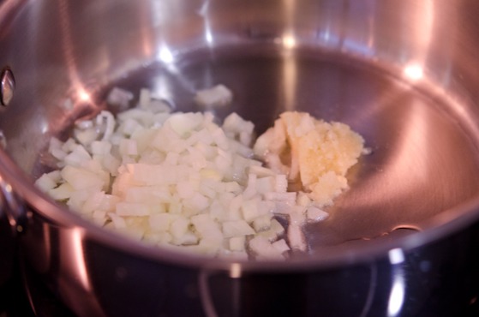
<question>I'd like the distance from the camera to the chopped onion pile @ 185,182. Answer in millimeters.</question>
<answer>426 millimeters</answer>
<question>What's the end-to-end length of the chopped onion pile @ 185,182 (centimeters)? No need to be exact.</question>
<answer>12 centimeters</answer>
